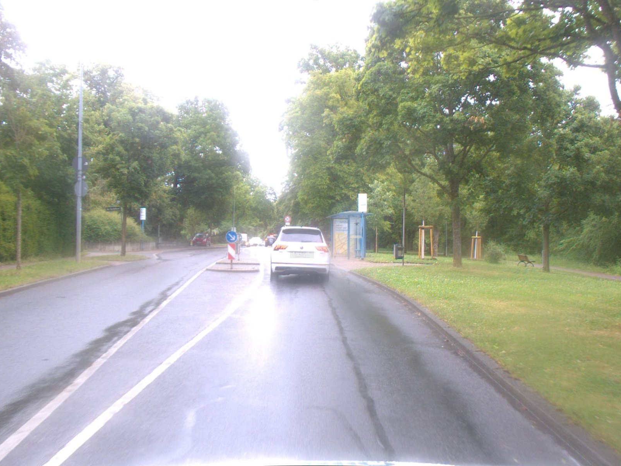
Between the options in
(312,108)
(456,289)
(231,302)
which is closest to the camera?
(231,302)

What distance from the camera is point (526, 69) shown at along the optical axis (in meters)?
11.4

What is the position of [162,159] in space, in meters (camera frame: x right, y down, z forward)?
(-7.41, -3.52, 31.42)

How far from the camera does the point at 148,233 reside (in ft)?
166

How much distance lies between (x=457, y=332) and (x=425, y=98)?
1490cm

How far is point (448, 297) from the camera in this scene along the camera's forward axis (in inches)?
547

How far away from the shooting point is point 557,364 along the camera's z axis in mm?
6894

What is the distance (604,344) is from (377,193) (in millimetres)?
33721

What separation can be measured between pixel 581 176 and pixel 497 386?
24.1 metres

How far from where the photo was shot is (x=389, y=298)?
48.5 feet

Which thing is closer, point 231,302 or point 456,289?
point 231,302

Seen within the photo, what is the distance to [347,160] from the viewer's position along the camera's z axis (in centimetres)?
2511

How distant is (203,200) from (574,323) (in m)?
68.4

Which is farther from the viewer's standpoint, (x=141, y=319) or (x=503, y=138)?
(x=503, y=138)

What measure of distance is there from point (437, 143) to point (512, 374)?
54.5 feet

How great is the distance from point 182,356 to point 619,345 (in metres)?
5.52

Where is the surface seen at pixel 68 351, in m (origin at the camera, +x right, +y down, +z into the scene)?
(-2.96, 1.38, 7.67)

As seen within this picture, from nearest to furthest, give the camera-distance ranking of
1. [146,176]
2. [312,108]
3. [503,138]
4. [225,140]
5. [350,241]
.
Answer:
1. [503,138]
2. [146,176]
3. [350,241]
4. [312,108]
5. [225,140]

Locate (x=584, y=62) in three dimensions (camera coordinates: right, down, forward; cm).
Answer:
(427, -254, 975)

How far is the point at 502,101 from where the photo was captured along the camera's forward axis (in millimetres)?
24655

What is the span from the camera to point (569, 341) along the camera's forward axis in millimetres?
8369

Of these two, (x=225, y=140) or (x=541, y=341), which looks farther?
(x=225, y=140)

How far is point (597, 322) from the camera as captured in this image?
9.95 meters
